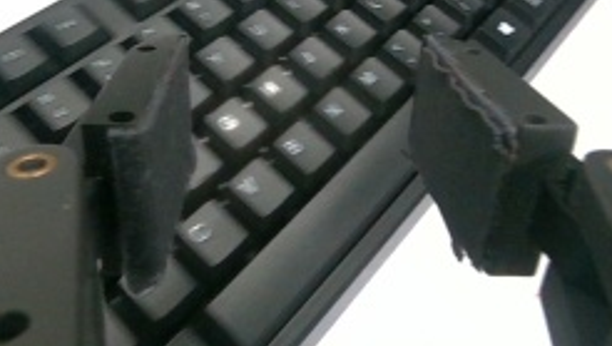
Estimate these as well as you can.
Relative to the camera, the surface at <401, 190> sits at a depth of 0.164 meters.
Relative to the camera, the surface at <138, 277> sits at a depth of 0.090 meters.
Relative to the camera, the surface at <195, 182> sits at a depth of 0.145 meters.
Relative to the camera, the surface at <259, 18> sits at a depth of 0.175 meters.
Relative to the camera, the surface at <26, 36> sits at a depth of 0.155 meters.
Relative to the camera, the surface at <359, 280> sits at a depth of 0.162 meters.
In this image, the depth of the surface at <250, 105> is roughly 0.164 meters.
